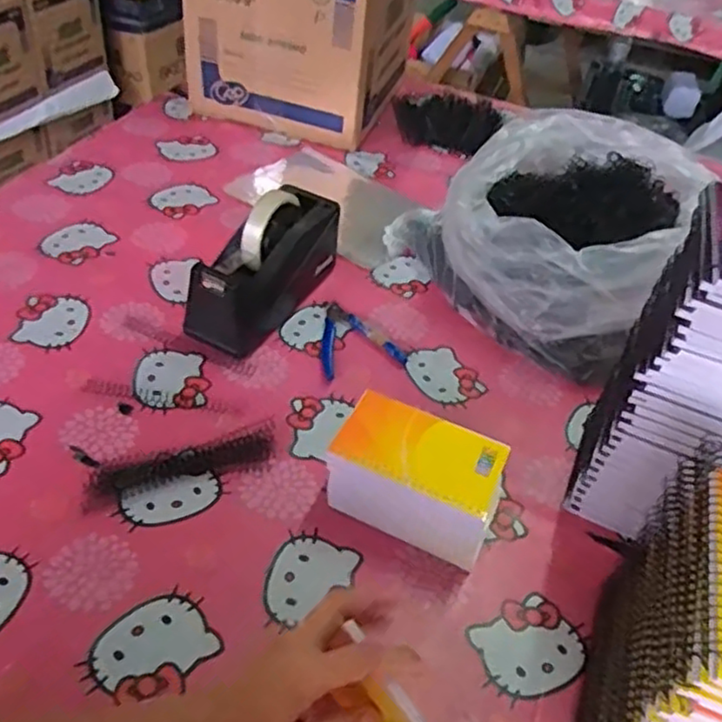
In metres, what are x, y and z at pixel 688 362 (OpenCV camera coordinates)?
(0.224, 0.001, 0.468)

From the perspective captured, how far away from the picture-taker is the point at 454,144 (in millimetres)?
1132

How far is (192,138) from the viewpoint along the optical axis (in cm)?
107.1

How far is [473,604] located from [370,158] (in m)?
0.734

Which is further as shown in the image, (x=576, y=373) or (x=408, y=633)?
(x=576, y=373)

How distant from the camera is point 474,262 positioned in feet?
2.442

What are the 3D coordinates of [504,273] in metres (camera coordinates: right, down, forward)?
(0.150, -0.092, 0.716)

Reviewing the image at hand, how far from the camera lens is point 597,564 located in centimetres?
58.0

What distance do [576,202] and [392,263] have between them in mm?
232

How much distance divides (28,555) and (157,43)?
2483 mm

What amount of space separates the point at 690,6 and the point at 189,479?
238.7cm

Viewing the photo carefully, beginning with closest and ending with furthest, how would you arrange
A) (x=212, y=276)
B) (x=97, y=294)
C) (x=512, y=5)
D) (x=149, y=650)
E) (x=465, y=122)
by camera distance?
(x=149, y=650) < (x=212, y=276) < (x=97, y=294) < (x=465, y=122) < (x=512, y=5)

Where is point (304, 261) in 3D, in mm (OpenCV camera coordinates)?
(-62, -109, 751)

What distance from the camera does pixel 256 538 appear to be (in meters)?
0.563

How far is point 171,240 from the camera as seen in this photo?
87.3 cm

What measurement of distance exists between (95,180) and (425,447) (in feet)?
2.136

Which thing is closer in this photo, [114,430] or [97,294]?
[114,430]

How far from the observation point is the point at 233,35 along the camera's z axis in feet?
3.386

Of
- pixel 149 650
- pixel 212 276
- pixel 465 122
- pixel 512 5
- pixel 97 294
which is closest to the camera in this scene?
pixel 149 650

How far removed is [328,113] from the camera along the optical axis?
1.058 meters

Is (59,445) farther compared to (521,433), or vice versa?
(521,433)

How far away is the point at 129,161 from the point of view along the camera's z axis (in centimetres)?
98.4

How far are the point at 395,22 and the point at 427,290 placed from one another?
21.36 inches
